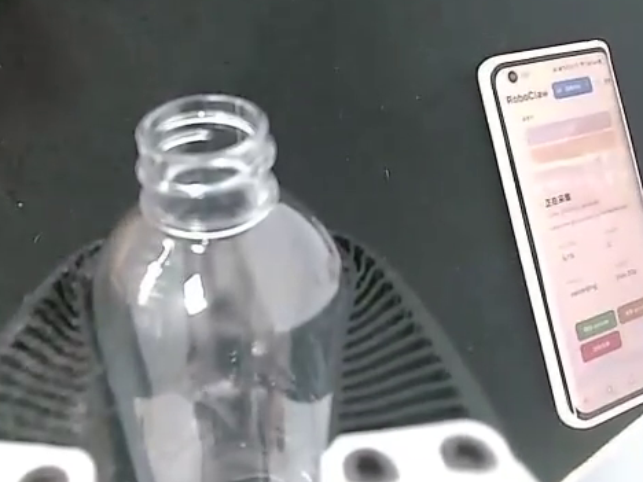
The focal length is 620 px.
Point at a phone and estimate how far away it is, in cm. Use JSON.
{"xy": [585, 231], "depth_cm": 26.6}
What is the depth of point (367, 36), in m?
0.248
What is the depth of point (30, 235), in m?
0.202
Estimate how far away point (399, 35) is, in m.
0.252
